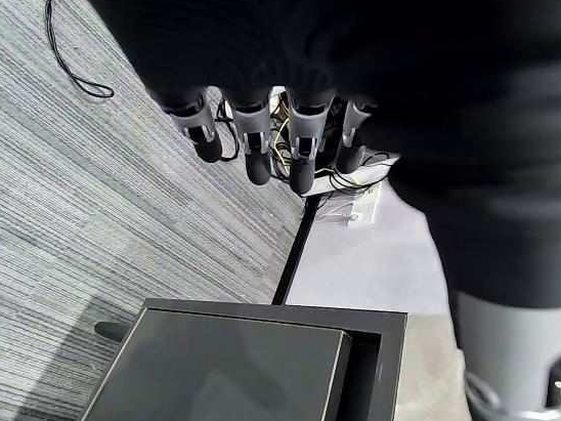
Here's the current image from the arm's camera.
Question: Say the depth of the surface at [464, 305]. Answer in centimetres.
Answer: 7.3 cm

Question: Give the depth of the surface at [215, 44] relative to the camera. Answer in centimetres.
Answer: 6.9 cm

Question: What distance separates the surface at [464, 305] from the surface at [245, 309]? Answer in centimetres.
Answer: 29.2 cm

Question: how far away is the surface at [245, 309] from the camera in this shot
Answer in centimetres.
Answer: 34.0 cm

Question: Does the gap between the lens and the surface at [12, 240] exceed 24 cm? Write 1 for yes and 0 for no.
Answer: 1

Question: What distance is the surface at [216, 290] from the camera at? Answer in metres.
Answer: 0.838 m

